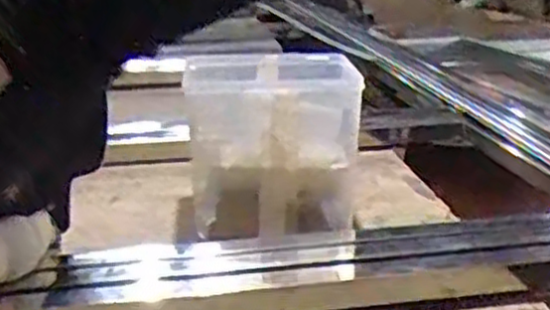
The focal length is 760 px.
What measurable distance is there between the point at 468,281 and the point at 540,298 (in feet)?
0.186

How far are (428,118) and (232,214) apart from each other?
0.406 meters

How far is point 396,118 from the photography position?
3.198ft

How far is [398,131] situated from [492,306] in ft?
1.352

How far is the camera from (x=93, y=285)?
57.3cm

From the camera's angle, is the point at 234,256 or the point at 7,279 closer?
the point at 7,279

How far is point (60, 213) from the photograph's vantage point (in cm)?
65.7

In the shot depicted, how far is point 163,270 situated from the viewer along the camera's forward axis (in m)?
0.619

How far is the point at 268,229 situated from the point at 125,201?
176 millimetres

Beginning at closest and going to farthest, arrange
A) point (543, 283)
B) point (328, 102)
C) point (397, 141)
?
point (543, 283) < point (328, 102) < point (397, 141)

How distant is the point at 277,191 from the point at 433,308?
194 millimetres

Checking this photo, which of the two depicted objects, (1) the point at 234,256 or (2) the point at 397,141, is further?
(2) the point at 397,141

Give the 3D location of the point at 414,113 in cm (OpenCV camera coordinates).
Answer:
(18.3, -5.4, 99.6)

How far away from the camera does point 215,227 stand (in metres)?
0.701

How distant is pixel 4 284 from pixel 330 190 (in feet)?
1.025

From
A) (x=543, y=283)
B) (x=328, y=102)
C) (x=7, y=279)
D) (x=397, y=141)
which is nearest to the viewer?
(x=7, y=279)

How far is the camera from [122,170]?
0.847 m

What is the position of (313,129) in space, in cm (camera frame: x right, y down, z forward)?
(3.5, -2.3, 69.0)

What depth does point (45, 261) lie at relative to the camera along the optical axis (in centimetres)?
59.5

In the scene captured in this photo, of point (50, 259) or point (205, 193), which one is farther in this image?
point (205, 193)

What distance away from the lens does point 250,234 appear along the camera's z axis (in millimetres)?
710

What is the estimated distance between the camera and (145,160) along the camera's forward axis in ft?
2.832

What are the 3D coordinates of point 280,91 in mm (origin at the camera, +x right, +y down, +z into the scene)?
(5, -56, 673)
